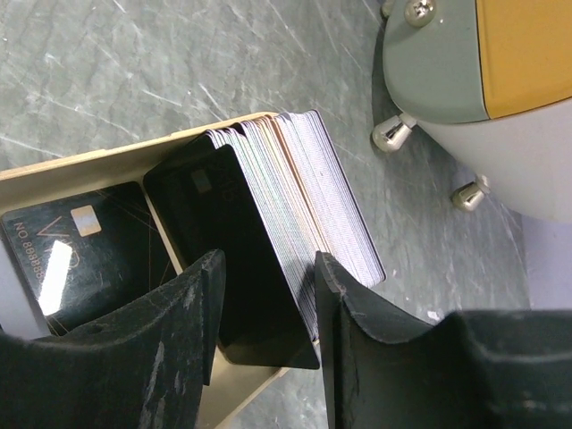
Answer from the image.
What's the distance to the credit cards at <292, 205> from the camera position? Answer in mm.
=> 150
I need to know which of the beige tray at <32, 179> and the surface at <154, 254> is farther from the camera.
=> surface at <154, 254>
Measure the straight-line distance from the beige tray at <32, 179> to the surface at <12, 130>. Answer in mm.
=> 46
